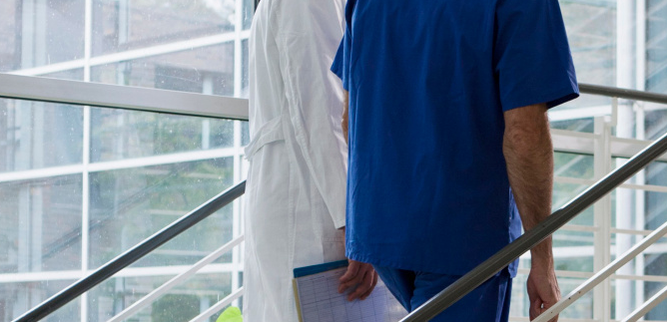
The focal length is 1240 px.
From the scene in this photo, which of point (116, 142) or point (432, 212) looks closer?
point (432, 212)

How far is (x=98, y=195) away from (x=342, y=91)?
1.96 m

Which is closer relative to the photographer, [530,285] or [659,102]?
[530,285]

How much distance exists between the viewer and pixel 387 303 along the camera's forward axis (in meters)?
2.25

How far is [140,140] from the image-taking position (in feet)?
13.4

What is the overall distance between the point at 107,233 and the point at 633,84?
2272mm

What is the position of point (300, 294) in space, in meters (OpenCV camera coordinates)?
(-0.06, 0.23, 2.17)

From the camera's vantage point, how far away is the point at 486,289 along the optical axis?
1.95 m

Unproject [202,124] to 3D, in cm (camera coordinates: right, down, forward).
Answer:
(-44, -12, 417)

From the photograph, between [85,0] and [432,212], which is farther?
[85,0]

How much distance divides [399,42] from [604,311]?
77.5 inches

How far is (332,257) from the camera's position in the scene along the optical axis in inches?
87.6

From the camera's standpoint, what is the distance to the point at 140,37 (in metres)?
4.13

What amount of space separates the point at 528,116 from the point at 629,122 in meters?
3.23

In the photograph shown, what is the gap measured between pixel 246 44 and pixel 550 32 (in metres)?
2.44

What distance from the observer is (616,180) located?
2.06 m

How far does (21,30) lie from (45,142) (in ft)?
1.17

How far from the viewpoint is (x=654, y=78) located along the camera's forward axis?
5087 millimetres

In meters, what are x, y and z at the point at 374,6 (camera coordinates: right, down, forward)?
(0.07, -0.26, 2.06)

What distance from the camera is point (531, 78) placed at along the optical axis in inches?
74.2

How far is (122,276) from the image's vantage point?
4.06 meters
